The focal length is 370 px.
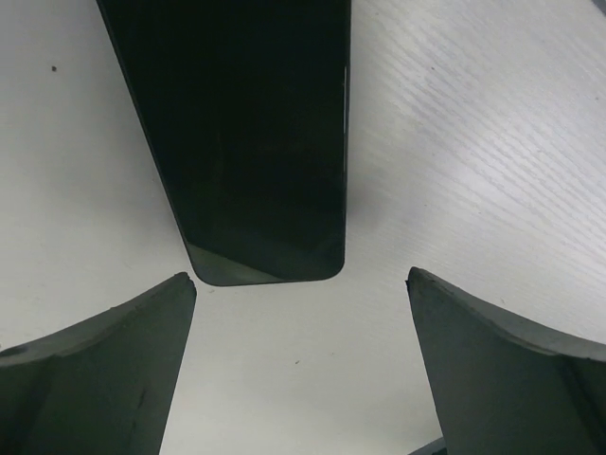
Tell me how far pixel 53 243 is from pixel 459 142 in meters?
0.178

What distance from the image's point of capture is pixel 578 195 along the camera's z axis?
0.522 feet

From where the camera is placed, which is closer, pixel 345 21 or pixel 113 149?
pixel 345 21

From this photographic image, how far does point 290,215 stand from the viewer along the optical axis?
154 mm

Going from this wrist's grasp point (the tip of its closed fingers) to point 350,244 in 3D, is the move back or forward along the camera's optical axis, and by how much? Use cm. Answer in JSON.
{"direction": "forward", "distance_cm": 2.2}

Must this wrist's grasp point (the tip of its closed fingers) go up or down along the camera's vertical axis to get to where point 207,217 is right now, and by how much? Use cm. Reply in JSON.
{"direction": "up", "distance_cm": 2.4}

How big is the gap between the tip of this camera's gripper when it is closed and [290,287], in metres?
0.042

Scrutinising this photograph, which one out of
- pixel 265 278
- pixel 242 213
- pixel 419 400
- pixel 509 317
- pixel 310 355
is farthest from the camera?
pixel 419 400

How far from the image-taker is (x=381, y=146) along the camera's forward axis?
0.460 feet

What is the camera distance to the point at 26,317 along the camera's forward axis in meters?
0.195

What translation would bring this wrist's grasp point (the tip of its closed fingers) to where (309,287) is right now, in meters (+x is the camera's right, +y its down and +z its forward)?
(0.004, 0.011, 0.041)

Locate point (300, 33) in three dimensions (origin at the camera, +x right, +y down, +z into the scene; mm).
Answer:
(-1, -59, 110)

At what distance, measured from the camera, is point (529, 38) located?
118mm

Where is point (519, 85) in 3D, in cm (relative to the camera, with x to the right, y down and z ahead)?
(7.5, -5.1, 12.7)

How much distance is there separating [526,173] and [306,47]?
0.104 metres

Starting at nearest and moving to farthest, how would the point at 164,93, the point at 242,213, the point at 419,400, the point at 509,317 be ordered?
the point at 509,317, the point at 164,93, the point at 242,213, the point at 419,400

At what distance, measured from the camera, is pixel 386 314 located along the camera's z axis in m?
0.207

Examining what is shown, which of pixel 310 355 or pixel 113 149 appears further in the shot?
pixel 310 355

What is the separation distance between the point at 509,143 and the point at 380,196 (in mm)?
53

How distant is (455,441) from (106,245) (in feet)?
0.513

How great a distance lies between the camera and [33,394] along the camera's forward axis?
2.41 inches

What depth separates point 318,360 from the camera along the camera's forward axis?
9.24 inches

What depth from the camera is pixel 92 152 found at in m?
0.137

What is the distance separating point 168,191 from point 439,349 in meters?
0.113

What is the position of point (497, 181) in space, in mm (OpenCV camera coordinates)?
(80, -21, 153)

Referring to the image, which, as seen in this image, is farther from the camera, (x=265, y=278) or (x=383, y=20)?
(x=265, y=278)

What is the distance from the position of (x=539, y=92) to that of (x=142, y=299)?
15.0 cm
